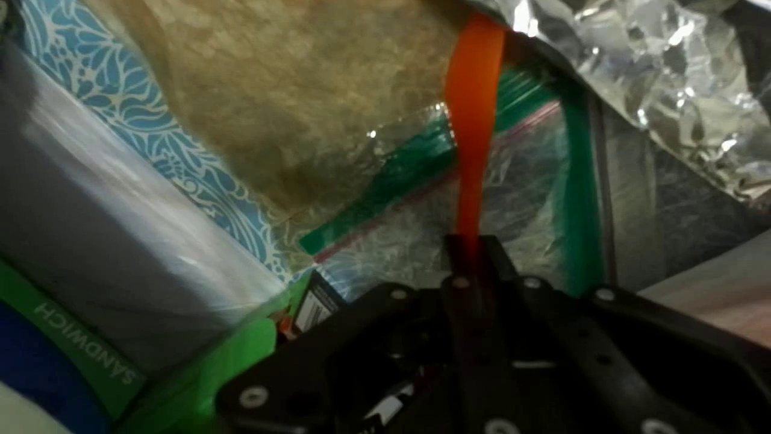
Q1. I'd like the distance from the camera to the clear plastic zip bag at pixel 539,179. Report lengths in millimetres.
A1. approximately 174 mm

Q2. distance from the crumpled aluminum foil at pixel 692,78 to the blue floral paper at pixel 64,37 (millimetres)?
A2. approximately 210 mm

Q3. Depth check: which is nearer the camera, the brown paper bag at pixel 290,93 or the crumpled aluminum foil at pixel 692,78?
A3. the crumpled aluminum foil

